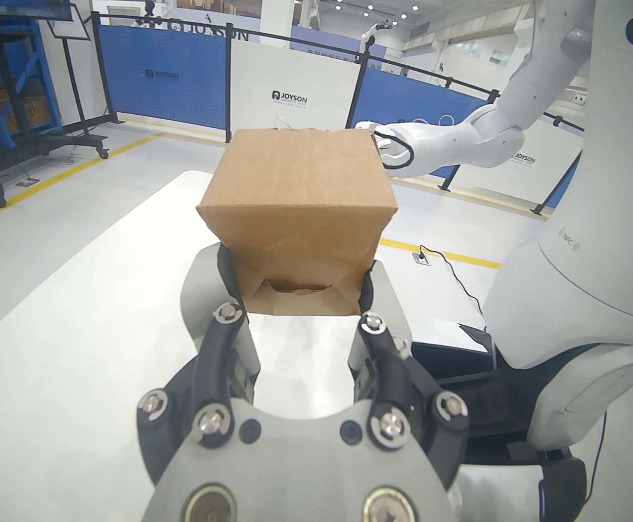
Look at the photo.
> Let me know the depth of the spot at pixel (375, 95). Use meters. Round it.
The spot at pixel (375, 95) has a depth from the camera of 2.55 m.
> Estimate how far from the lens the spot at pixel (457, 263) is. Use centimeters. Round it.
Relative to the camera, the spot at pixel (457, 263) sits at a depth of 180 cm.
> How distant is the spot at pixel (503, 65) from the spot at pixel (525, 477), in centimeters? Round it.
Going straight from the spot at pixel (525, 477) to the spot at pixel (503, 65) covers 519 cm.
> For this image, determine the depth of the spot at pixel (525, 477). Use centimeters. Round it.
From the lens, the spot at pixel (525, 477) is about 46 cm away.
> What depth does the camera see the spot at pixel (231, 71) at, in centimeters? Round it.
Along the camera's viewing axis, the spot at pixel (231, 71) is 253 cm out.
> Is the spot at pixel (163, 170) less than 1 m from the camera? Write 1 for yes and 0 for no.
0
